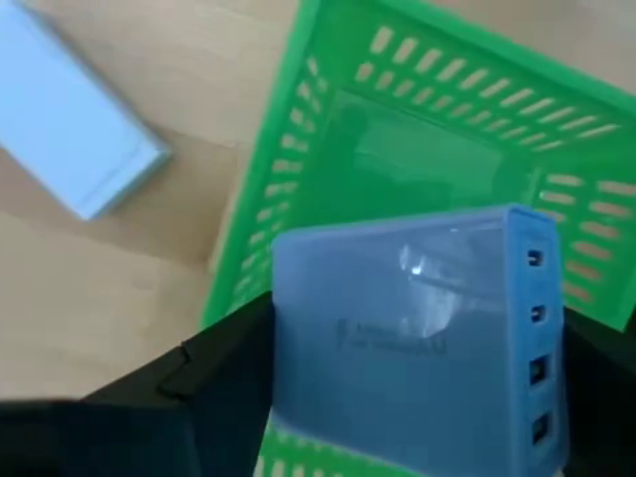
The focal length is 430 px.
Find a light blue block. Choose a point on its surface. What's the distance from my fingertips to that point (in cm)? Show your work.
Where the fingertips would meet: pixel (404, 309), depth ≈ 10.9 cm
Light blue block: pixel (15, 78), depth ≈ 13.1 cm
Ahead = object depth − fingertip depth = 13.1 − 10.9 = 2.2 cm
Right of the fingertips ≈ -11.7 cm
Down from the fingertips ≈ -6.7 cm
Distance = √(ahead² + right² + down²) = √(2.2² + (-11.7)² + (-6.7)²) = 13.7 cm
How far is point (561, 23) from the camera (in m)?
0.163
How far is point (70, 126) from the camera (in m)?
0.135
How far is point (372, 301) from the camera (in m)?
0.082
